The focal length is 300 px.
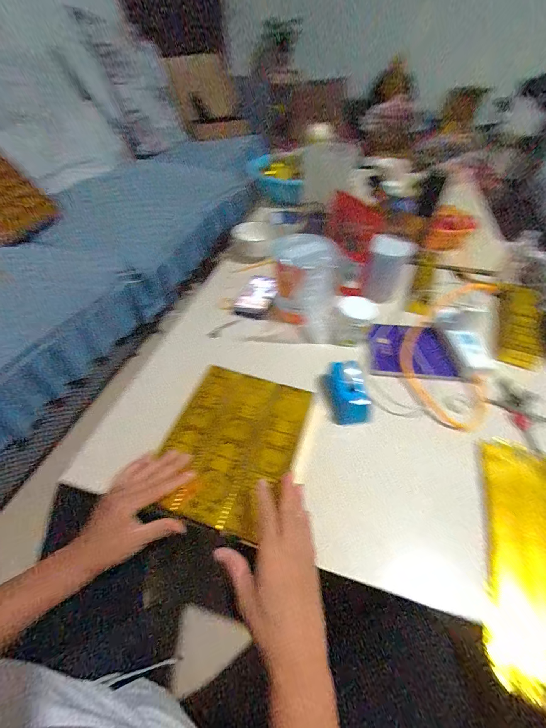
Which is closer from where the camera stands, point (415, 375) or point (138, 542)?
point (138, 542)

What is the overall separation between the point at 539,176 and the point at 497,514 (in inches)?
85.11

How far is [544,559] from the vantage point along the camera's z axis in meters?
0.401

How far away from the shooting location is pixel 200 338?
0.677m

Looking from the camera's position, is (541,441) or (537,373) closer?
(541,441)

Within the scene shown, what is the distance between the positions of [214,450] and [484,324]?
598 millimetres

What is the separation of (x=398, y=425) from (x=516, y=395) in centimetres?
25.0

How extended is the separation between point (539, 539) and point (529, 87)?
2375 mm

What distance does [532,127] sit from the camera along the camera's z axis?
69.60 inches

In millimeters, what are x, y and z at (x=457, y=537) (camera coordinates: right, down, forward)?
(263, 247, 428)

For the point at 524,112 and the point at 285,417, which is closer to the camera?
the point at 285,417

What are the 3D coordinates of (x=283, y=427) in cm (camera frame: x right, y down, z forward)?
(1.7, 10.3, 49.1)

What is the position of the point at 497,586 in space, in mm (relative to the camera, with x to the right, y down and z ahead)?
(287, 284, 385)

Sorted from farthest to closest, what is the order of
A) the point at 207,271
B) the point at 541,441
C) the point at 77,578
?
the point at 207,271 → the point at 541,441 → the point at 77,578

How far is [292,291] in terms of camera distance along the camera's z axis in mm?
672

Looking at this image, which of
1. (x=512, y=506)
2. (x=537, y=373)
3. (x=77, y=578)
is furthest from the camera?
(x=537, y=373)

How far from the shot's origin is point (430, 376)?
590 millimetres

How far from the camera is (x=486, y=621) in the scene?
35.6 centimetres

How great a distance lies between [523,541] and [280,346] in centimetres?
50.7

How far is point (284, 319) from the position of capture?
69.4 centimetres

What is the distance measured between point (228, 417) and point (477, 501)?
1.322ft

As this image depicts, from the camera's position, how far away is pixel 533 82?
163.9 cm

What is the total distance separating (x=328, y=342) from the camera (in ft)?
2.175
